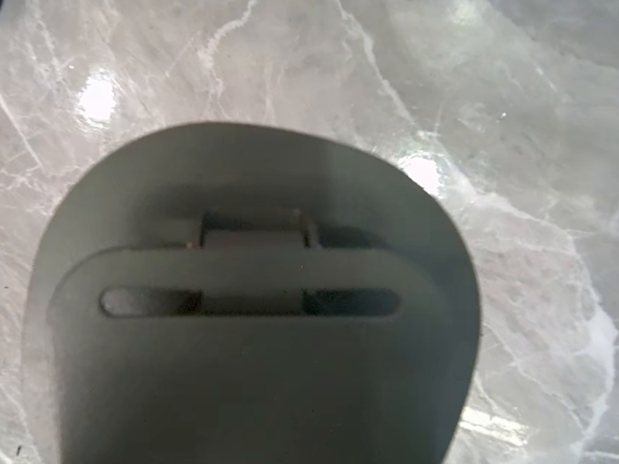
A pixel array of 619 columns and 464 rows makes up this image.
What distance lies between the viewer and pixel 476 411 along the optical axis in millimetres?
205

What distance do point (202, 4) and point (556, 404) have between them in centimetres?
20.1

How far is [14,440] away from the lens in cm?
21.5

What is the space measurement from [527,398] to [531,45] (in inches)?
4.91

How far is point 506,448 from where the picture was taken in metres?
0.207

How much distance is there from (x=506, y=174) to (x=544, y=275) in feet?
0.126

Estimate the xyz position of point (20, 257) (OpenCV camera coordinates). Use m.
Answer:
(-0.130, 0.011, 0.205)

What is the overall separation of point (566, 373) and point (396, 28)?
0.139 metres

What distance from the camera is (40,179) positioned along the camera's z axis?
20.0 cm

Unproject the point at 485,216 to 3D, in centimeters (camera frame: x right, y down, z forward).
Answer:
(6.5, -0.6, 19.6)

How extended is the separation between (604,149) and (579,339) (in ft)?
0.218

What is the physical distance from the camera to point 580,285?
0.651 ft

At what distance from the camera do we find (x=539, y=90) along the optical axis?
19.0cm

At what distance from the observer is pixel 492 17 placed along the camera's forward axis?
0.617ft

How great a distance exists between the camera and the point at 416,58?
0.624ft

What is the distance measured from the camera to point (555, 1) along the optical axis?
7.35 inches

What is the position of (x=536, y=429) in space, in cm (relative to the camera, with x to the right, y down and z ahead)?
(8.6, 7.2, 20.6)

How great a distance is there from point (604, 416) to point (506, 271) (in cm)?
6.4
